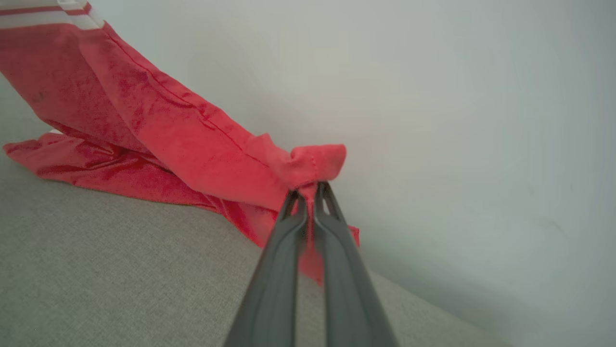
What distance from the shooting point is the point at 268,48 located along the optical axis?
0.946ft

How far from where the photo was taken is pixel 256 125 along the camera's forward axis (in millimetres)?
370

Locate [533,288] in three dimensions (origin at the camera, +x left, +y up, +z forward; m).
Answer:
(-0.324, -0.169, 0.316)

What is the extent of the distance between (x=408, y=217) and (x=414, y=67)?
8.18 inches

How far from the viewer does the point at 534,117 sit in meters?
0.21

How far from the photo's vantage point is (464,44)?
0.20 meters

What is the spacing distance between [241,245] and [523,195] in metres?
0.31

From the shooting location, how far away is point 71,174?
0.26 meters

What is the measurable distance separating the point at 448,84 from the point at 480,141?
7.2cm

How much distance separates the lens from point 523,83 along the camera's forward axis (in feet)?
0.65

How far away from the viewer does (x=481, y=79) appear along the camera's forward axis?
8.30 inches

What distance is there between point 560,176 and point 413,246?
0.20 metres

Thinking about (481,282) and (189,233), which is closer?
(189,233)

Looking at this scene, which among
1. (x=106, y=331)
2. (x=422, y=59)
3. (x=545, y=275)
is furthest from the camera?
(x=545, y=275)

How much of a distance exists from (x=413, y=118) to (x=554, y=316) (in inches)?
15.22

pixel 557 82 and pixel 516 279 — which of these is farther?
pixel 516 279

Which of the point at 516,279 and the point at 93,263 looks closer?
the point at 93,263

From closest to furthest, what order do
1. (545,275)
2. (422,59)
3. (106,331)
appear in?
(106,331)
(422,59)
(545,275)

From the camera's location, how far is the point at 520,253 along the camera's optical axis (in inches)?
11.61

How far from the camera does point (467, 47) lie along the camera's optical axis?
202 millimetres

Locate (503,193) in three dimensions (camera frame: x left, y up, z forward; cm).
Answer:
(-22.4, -2.6, 26.1)

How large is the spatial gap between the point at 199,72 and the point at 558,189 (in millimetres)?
478

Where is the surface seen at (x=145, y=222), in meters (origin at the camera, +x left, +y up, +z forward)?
(0.165, -0.054, 0.239)
